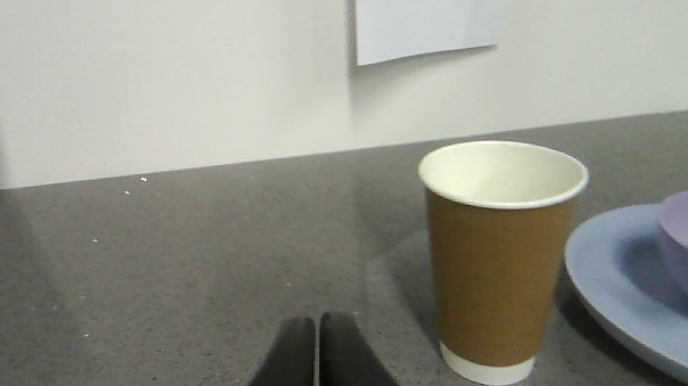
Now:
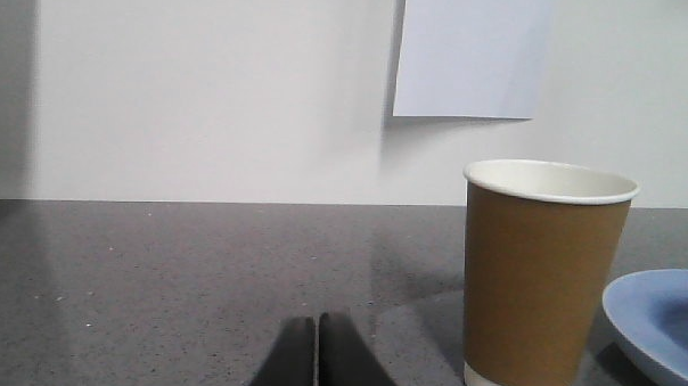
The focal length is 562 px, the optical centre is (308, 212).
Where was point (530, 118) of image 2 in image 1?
[495, 45]
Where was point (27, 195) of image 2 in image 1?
[2, 184]
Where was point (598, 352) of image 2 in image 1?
[565, 303]
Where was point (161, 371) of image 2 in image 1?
[162, 380]
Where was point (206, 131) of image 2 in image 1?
[171, 98]
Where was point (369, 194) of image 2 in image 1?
[343, 140]
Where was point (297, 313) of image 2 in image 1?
[283, 296]
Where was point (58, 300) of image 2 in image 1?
[53, 309]
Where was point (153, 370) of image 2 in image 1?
[154, 379]
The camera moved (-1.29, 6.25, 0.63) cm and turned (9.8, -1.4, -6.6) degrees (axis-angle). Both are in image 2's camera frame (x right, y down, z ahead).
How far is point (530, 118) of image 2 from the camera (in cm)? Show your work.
Same point in image 1: (495, 45)
Lens distortion: small
Corrected for the turn = (495, 45) rotated by (-9.8, 1.4, 6.6) degrees = (516, 167)
Parallax in y = 167 − 118 = 49 px
Pixels from centre = 167 − 212 = -45 px
Depth = (focal length × move down − pixels from centre × move ahead) ÷ parallax = (562 × 6.25 − (-45) × 0.63) ÷ 49 = (3512.5 − (-28.35)) ÷ 49 = 3540.85 ÷ 49 = 72.3 cm
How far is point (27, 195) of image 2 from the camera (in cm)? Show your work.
Same point in image 1: (2, 184)
Lens distortion: small
Corrected for the turn = (2, 184) rotated by (-9.8, 1.4, 6.6) degrees = (19, 246)
Parallax in y = 246 − 195 = 51 px
Pixels from centre = 246 − 212 = 34 px
Depth = (focal length × move down − pixels from centre × move ahead) ÷ parallax = (562 × 6.25 − 34 × 0.63) ÷ 51 = (3512.5 − 21.42) ÷ 51 = 3491.08 ÷ 51 = 68.5 cm
